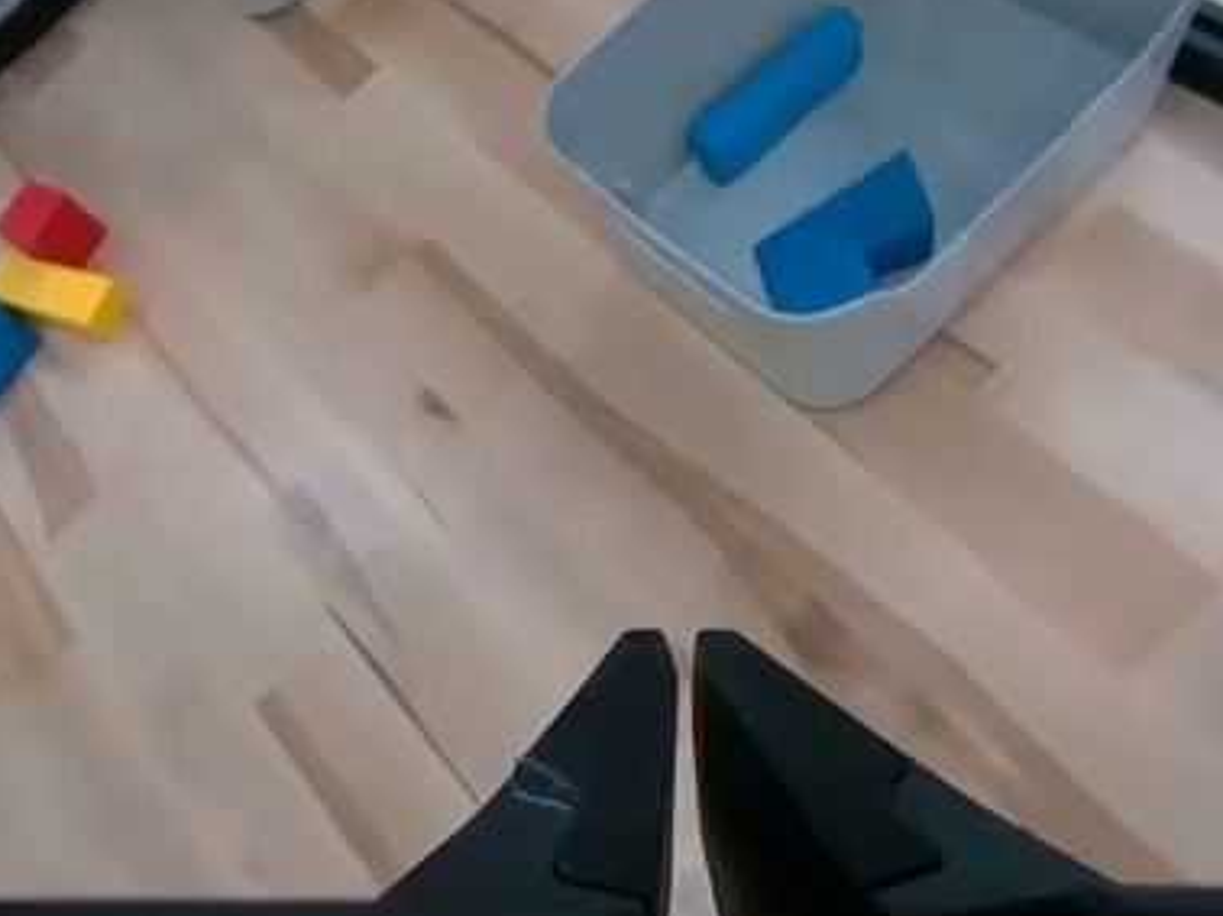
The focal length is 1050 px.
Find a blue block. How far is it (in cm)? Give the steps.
Location: (794, 79)
Edge pixels: (700, 162), (859, 23)
Span in the image = sqrt((859 - 700)**2 + (162 - 23)**2) = 211 px
True span ~ 8.1 cm
Depth = focal length * true span / span in the image = 1050 * 8.1 / 211 = 40.3 cm
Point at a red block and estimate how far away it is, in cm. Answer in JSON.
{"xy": [46, 224], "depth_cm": 48.4}
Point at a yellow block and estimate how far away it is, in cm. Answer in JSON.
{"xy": [63, 296], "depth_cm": 47.7}
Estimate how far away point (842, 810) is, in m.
0.068
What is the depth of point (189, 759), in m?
0.394
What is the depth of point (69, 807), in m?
0.401
